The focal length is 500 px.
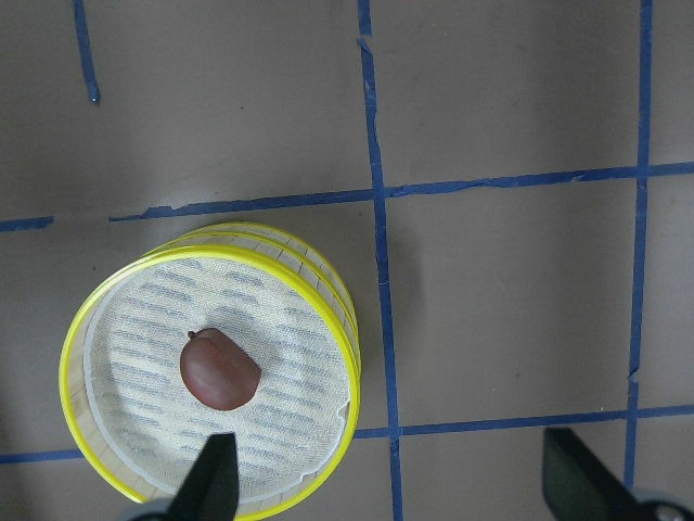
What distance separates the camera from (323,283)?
0.389 m

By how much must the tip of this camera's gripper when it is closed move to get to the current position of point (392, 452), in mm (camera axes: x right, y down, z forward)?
(31, 136, 350)

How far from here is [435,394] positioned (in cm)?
49.7

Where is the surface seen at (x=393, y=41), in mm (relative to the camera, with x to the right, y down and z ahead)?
(37, -186, 429)

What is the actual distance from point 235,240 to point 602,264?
0.332 meters

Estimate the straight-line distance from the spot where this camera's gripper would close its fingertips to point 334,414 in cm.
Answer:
25.1

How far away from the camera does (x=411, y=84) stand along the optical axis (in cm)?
43.6

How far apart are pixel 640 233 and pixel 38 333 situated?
578 millimetres

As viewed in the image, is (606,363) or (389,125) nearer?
(389,125)

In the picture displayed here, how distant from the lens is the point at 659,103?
1.432 feet

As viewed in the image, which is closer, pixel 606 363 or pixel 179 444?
pixel 179 444

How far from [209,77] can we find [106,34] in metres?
0.094

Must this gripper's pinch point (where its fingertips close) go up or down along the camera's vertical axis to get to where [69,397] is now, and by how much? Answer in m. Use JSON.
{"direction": "down", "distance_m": 0.044}

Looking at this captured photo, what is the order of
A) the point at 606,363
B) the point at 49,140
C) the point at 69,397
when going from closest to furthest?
the point at 69,397
the point at 49,140
the point at 606,363

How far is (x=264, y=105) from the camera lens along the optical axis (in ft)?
1.450

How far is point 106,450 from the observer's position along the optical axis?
0.394 meters

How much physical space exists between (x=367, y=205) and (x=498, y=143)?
0.128m

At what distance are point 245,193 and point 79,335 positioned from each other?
0.179 metres

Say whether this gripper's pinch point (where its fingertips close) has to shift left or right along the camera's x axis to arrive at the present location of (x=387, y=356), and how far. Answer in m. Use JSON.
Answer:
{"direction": "right", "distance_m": 0.025}

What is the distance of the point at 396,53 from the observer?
0.431m

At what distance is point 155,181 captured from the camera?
457 mm

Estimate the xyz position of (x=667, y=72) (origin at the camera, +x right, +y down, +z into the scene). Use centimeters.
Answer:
(27.4, -16.2, 43.1)

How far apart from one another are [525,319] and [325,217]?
21.2cm

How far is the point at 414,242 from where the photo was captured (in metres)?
0.465

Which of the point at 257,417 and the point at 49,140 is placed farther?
the point at 49,140

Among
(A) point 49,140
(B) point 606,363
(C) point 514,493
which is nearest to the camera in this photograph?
(A) point 49,140

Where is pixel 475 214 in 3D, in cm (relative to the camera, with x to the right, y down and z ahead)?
(11.5, -4.2, 45.9)
